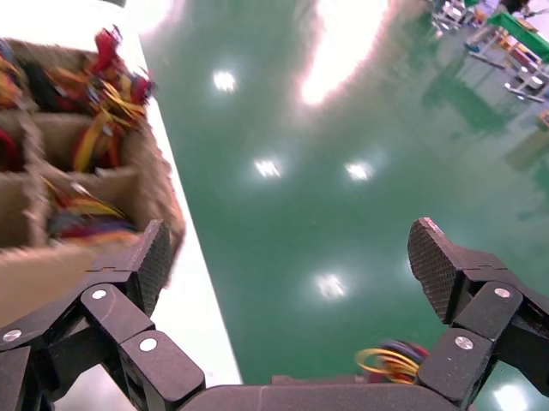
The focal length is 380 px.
<question>How far does the camera sit from the surface at (125,210)? (in cm) Reply in plain English.</question>
<answer>I'd estimate 38.7 cm.</answer>
<question>In this picture, how far from the camera is the surface at (33,109)? (in cm) Reply in plain English.</question>
<answer>I'd estimate 36.4 cm.</answer>
<question>depth of the surface at (113,74)
(in cm) Reply in plain English.</question>
<answer>Close to 39.7 cm.</answer>
<question>How far away from the viewer does the surface at (97,160) sit? (in cm) Reply in plain English.</question>
<answer>The surface at (97,160) sits about 39.3 cm away.</answer>
<question>Straight-line distance, the surface at (33,109) to the surface at (73,91)? (in cm) Reply in plain English.</question>
<answer>Close to 5.0 cm.</answer>
<question>If I drew a straight line from the surface at (125,210) to the surface at (45,57), how long would it be? (in cm) Reply in plain English.</question>
<answer>About 18.7 cm.</answer>
